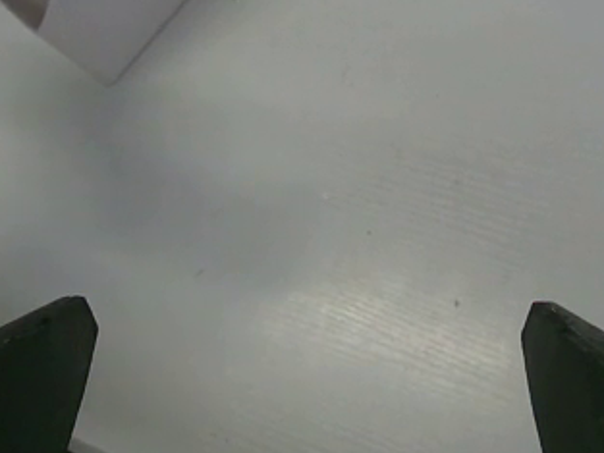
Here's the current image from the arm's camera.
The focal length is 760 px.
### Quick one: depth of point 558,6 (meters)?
0.392 meters

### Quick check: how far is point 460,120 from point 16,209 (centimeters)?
28.9 centimeters

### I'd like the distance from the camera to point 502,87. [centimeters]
39.0 centimeters

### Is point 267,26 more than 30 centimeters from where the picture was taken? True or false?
true

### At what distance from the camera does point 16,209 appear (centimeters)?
49.5 centimeters

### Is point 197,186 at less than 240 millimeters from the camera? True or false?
false

